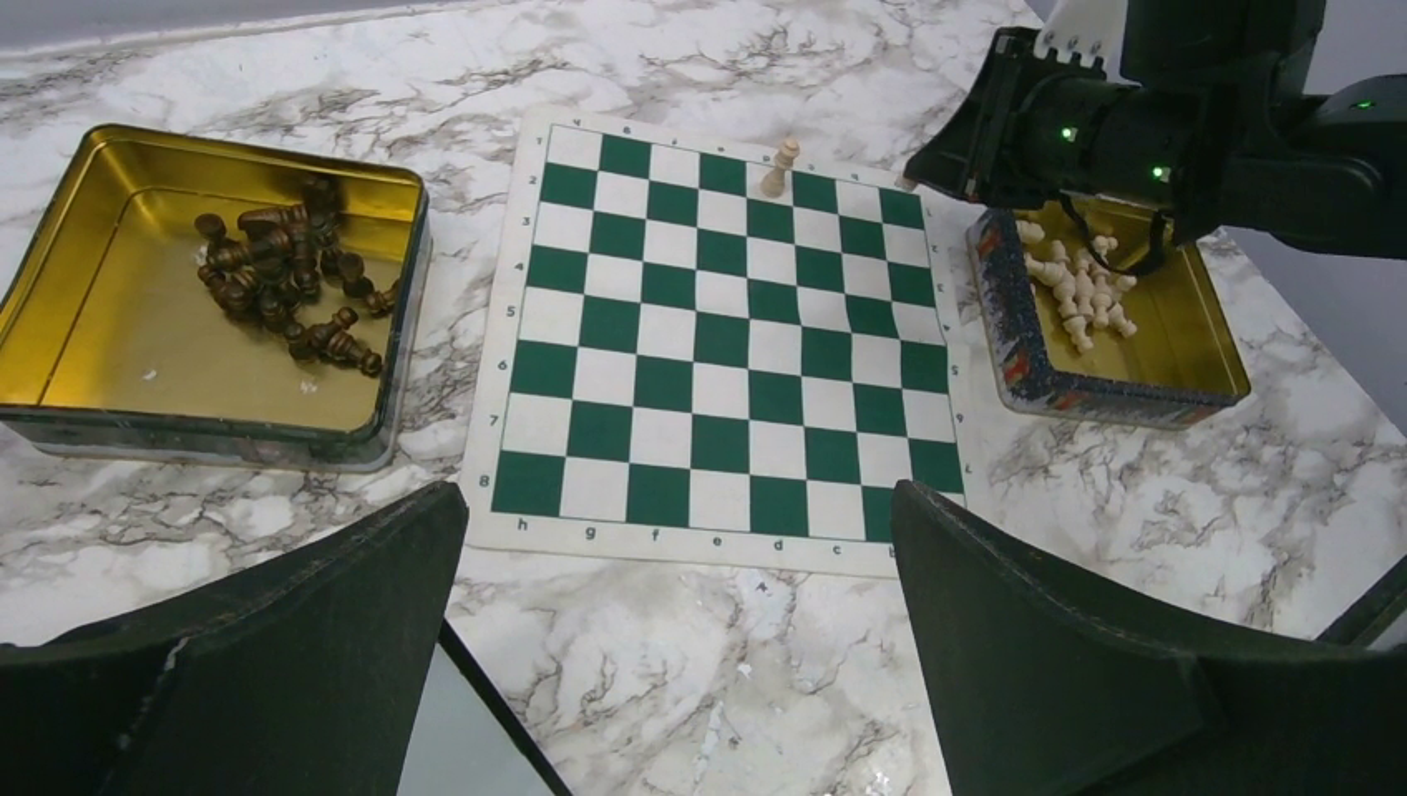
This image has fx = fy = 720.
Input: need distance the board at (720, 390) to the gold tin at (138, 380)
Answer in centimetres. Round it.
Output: They're about 32 centimetres apart.
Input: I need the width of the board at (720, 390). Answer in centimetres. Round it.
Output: 33 centimetres, roughly.
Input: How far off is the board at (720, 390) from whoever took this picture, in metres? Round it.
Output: 0.46 metres.
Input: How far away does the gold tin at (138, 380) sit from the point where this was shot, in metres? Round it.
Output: Looks like 0.38 metres.
